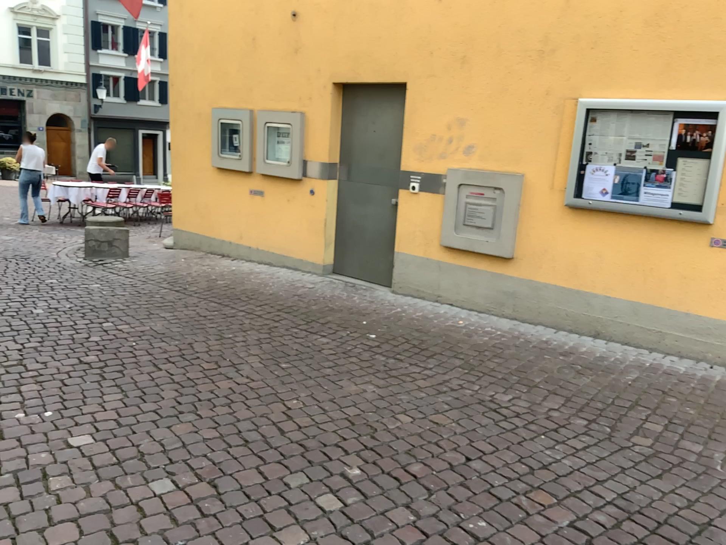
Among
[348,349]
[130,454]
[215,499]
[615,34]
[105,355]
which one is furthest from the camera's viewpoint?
[615,34]

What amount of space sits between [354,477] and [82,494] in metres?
1.05

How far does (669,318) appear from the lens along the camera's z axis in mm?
4449

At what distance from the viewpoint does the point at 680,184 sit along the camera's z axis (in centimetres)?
423

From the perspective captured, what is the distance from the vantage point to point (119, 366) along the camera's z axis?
3525 mm

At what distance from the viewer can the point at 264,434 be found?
9.24 ft

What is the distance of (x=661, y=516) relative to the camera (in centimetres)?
239

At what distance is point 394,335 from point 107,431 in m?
2.27

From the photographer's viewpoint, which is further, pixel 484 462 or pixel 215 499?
pixel 484 462

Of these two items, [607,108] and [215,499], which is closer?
[215,499]

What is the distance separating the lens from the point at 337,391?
3369 millimetres

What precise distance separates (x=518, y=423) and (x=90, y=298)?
11.8 ft

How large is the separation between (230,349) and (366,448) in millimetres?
1517

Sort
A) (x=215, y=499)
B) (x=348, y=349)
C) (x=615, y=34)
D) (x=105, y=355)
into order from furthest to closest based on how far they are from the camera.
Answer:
(x=615, y=34) > (x=348, y=349) > (x=105, y=355) > (x=215, y=499)

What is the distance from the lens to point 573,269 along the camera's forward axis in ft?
16.1

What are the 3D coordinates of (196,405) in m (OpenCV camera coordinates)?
(-0.82, 0.68, 3.07)

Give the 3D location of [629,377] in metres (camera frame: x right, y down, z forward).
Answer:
(1.72, 0.66, 3.82)

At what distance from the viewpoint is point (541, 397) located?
3477 millimetres

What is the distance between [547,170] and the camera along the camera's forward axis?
499cm

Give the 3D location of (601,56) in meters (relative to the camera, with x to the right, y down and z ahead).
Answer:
(1.83, -1.62, 4.53)

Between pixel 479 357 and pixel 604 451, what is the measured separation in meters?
1.28

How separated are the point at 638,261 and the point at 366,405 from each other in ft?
8.45
